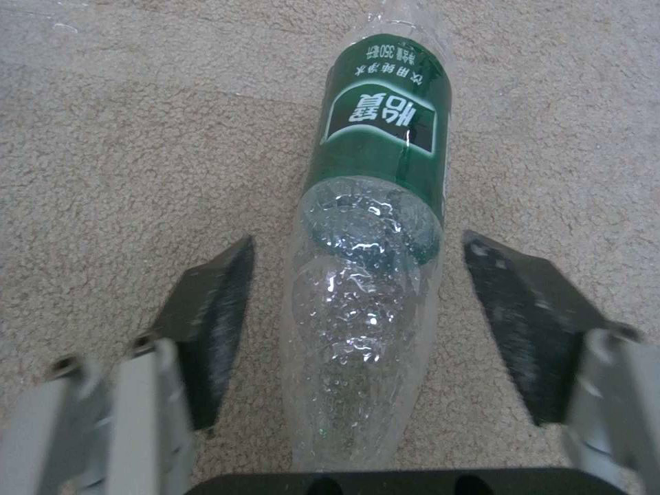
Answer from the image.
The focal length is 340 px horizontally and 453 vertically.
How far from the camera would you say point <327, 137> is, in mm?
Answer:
135 millimeters.
